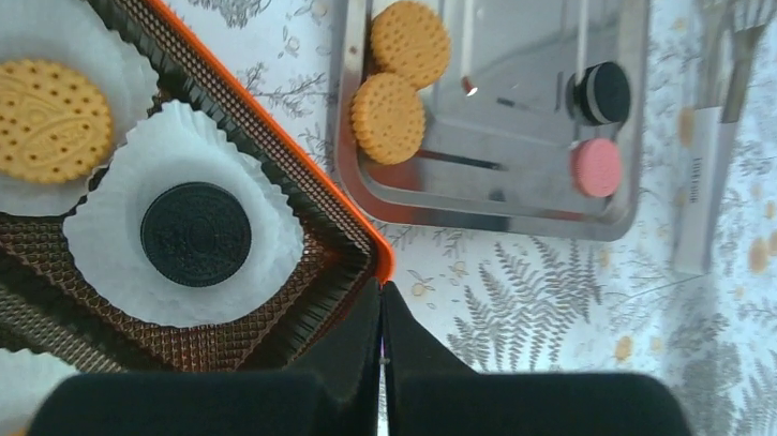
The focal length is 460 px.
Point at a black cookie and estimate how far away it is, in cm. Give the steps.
Location: (196, 234)
Edge pixels: (155, 266), (239, 202)
Apparent size = √((239 − 155)² + (266 − 202)²) = 106 px
True size ≈ 4.6 cm
Distance from the camera = focal length × true size ÷ apparent size = 460 × 4.6 ÷ 106 = 20.0 cm
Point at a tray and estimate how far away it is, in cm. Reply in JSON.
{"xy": [483, 180], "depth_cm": 30.2}
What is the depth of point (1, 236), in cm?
17.9
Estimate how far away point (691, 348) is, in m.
0.43
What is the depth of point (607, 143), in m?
0.35
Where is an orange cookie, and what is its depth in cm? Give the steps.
Location: (408, 39)
Edge pixels: (374, 21), (449, 61)
Apparent size = √((449 − 374)² + (61 − 21)²) = 85 px
True size ≈ 4.9 cm
Distance from the camera = focal length × true size ÷ apparent size = 460 × 4.9 ÷ 85 = 26.5 cm
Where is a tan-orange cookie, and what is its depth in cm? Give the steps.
Location: (35, 110)
Edge pixels: (36, 61), (36, 182)
Apparent size = 182 − 61 = 121 px
True size ≈ 4.7 cm
Distance from the camera = focal length × true size ÷ apparent size = 460 × 4.7 ÷ 121 = 17.9 cm
